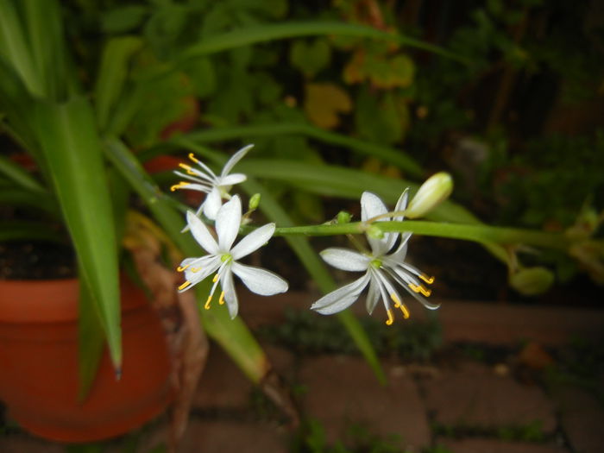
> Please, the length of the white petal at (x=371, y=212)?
0.012 m.
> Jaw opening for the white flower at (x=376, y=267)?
0.024 m.
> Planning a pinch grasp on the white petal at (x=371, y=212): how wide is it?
0.005 m.
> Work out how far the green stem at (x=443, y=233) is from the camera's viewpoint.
0.159 m.
